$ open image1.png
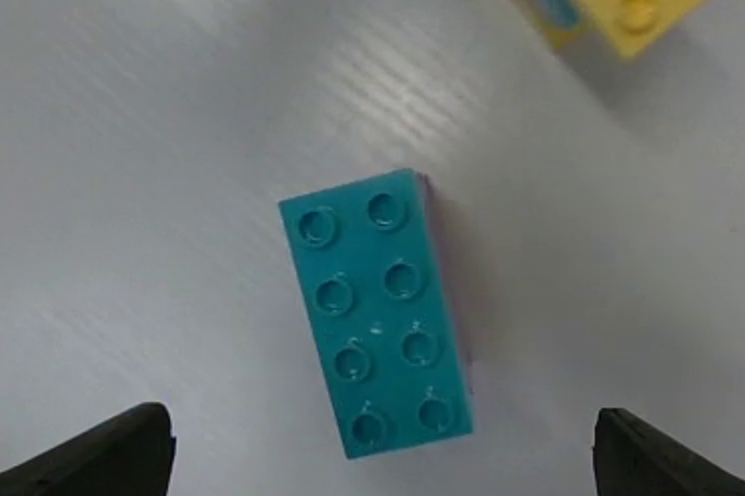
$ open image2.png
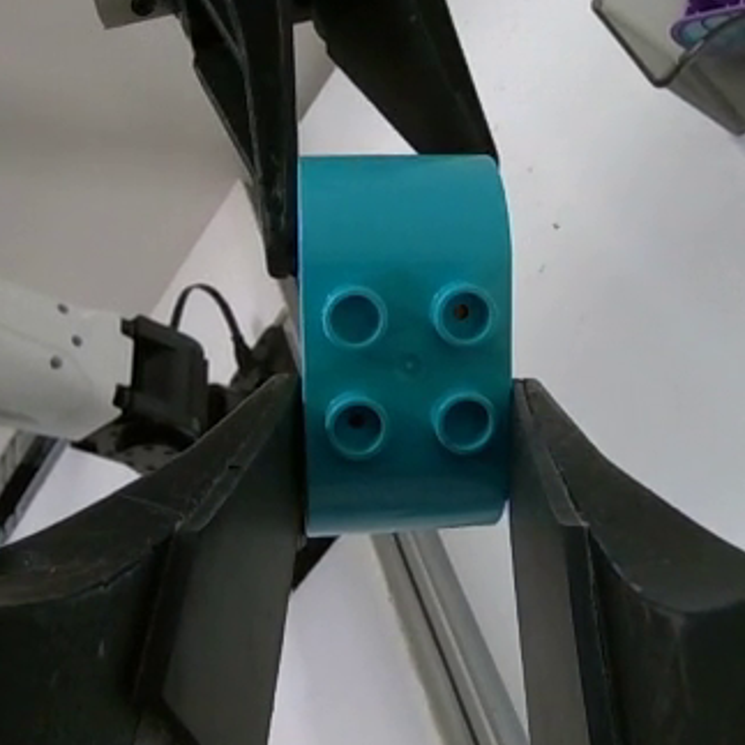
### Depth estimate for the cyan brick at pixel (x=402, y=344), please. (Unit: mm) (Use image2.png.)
133 millimeters

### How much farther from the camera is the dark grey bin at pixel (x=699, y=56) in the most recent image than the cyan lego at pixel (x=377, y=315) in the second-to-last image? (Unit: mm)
202 millimeters

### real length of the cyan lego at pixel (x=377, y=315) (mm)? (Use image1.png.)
62 millimeters

